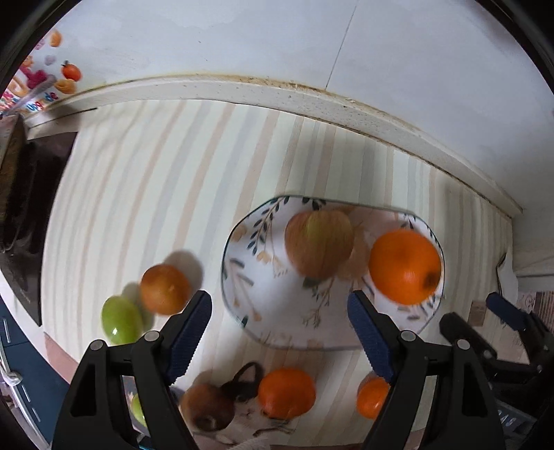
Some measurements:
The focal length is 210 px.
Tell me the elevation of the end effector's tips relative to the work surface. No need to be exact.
103 mm

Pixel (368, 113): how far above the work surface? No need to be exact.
42 mm

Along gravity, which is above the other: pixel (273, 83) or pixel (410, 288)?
pixel (410, 288)

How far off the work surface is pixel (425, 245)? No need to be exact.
77 mm

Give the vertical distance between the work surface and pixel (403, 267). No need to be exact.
76 mm

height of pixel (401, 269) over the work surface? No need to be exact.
74 mm

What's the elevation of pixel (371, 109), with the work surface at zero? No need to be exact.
43 mm

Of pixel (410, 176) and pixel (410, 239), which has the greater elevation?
pixel (410, 239)

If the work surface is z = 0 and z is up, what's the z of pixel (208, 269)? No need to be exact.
0 mm

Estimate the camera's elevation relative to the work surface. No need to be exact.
236 mm

